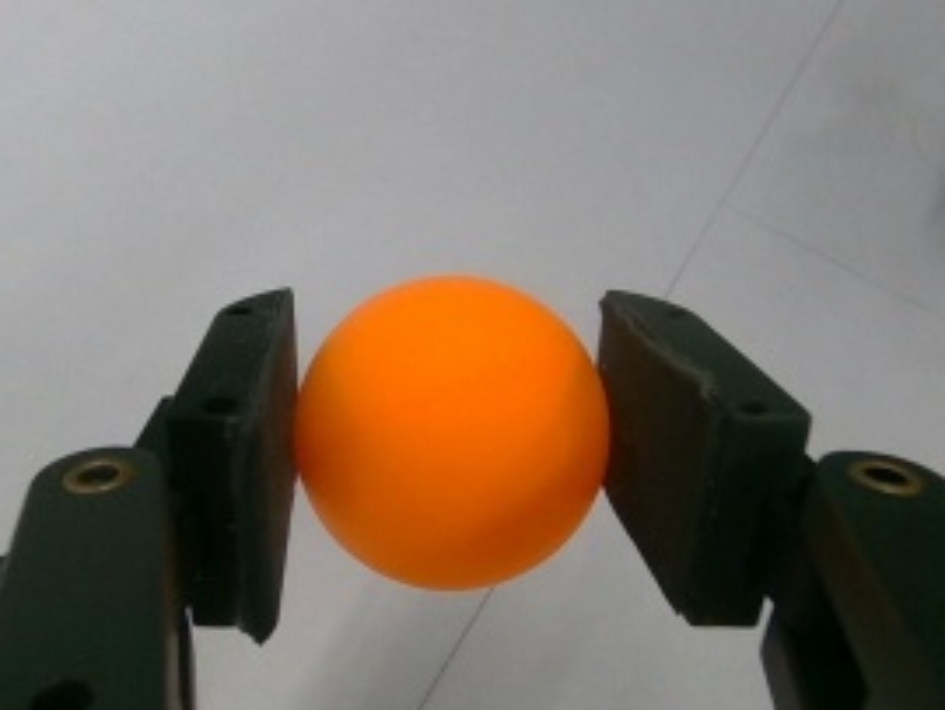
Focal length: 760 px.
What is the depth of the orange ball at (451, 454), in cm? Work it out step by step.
Physical span ≈ 4.3 cm
Opposite edges: (451, 278), (451, 589)
Apparent span = 589 - 278 = 311 px
Distance = focal length × physical span / apparent span = 760 × 4.3 / 311 = 10.5 cm
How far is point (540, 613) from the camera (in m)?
0.168
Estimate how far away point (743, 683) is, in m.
0.165
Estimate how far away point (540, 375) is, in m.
0.099
